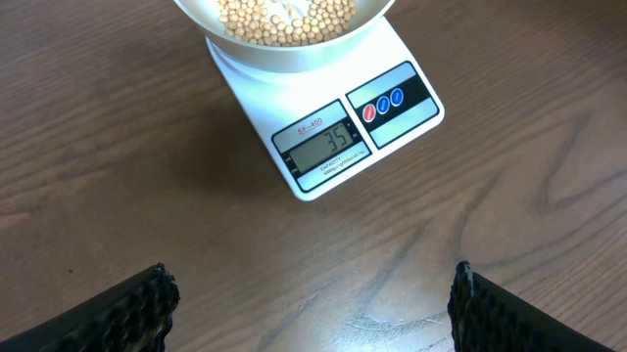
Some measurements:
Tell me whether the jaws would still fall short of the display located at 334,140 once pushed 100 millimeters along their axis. yep
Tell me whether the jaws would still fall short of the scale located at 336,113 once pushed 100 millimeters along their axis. yep
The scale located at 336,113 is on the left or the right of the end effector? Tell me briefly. Should be right.
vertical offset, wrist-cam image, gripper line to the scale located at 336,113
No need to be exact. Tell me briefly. Estimate: 1 millimeter up.
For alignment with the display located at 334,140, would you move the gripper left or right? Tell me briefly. Easy: right.
